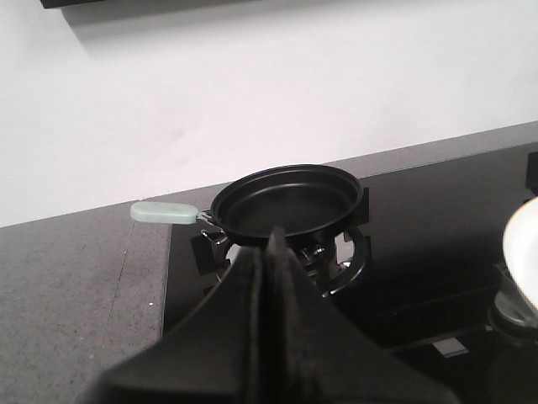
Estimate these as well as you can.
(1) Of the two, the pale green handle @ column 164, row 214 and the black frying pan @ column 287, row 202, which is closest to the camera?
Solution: the pale green handle
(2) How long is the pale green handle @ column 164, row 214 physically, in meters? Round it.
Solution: ~0.07 meters
